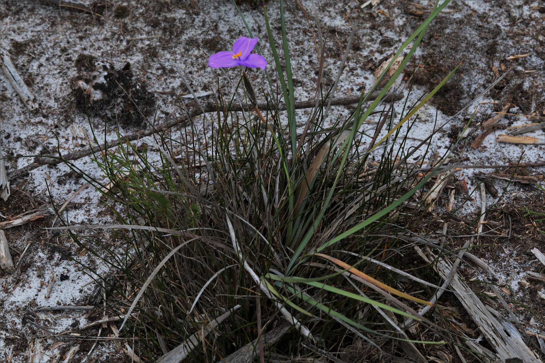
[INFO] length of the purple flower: 48 mm
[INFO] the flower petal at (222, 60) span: 27 mm
